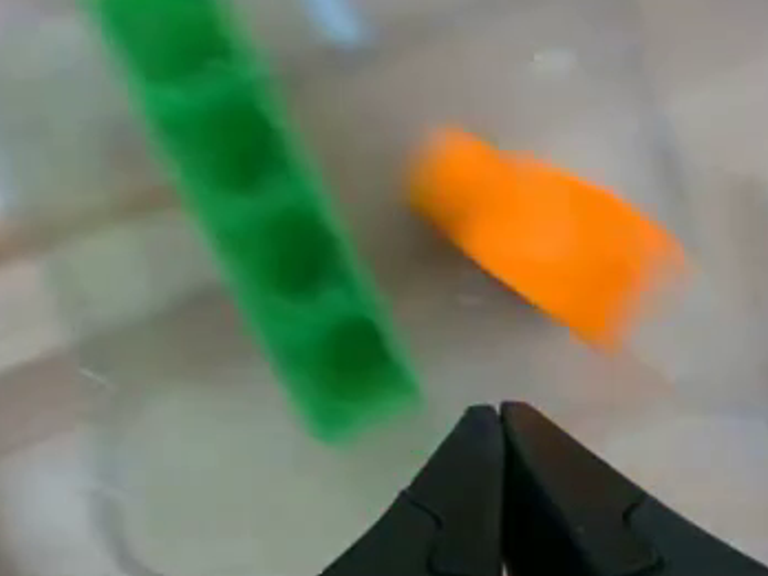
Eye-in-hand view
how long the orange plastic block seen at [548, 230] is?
2.8 inches.
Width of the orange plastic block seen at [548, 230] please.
1.2 inches.
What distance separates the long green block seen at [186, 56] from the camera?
7.1 inches.
